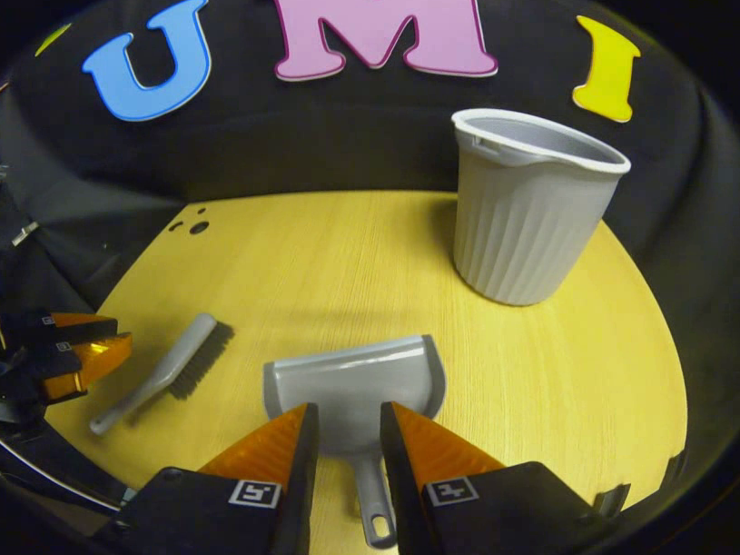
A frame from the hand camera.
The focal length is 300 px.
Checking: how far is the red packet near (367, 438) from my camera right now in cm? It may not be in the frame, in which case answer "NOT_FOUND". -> NOT_FOUND
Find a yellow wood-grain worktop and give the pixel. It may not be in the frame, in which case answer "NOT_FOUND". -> (577, 386)
